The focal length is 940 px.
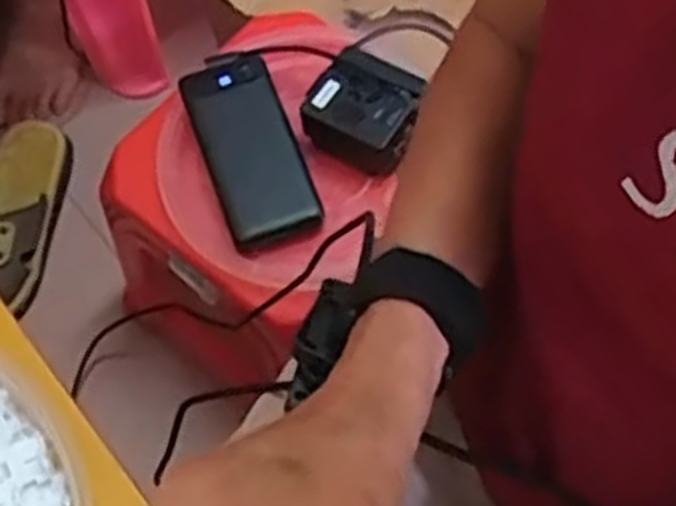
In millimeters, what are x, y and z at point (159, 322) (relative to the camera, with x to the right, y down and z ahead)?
(-182, 71, 961)

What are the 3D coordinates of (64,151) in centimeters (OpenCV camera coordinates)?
(-31.1, -11.6, 107.9)

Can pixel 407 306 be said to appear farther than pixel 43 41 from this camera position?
No

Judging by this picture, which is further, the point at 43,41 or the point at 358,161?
the point at 43,41

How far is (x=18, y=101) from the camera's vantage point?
1.108 meters

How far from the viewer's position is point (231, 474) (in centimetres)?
29.4

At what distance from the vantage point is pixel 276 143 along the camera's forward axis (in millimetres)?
739

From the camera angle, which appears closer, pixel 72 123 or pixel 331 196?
pixel 331 196

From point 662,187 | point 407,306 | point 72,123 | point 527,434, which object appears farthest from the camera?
point 72,123

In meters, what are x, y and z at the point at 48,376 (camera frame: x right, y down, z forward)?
(-0.137, 0.058, 0.449)

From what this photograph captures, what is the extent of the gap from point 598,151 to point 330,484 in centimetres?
13.4

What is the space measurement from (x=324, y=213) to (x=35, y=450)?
35.5 centimetres

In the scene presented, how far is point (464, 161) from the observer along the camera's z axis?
1.244ft

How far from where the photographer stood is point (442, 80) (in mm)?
420

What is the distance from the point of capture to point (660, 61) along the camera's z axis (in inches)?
10.28

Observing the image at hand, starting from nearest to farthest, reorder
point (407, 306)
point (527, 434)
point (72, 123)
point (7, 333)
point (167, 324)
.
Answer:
1. point (407, 306)
2. point (527, 434)
3. point (7, 333)
4. point (167, 324)
5. point (72, 123)

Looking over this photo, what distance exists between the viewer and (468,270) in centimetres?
37.6

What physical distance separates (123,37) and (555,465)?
80.1 centimetres

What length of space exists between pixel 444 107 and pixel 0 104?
32.48 inches

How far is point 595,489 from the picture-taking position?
377mm

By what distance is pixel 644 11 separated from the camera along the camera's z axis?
0.257 m

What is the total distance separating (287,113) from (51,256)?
1.345 ft

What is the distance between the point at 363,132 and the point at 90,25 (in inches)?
17.44
